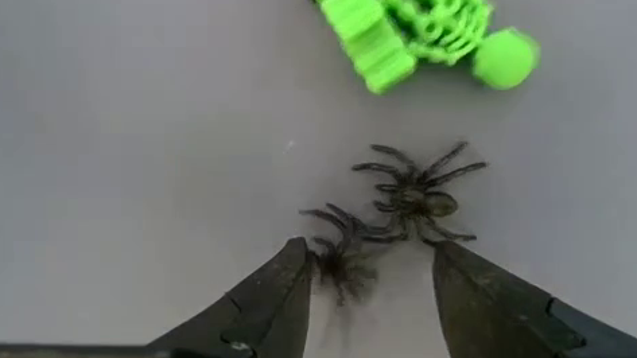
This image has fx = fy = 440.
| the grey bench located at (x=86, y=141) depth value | 11 cm |
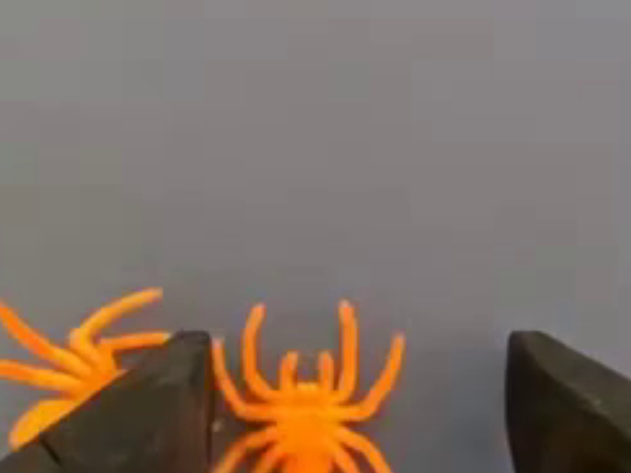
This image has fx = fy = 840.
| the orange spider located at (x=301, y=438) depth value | 11 cm |
